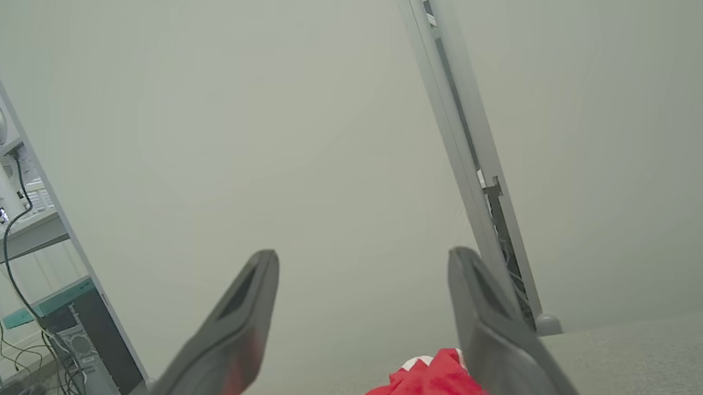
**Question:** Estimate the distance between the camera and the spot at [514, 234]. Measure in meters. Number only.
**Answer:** 0.708

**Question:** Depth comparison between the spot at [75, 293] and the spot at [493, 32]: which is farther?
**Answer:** spot at [75, 293]

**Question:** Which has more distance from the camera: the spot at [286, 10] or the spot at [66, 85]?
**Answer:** spot at [66, 85]

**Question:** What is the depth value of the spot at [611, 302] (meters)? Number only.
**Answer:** 0.684

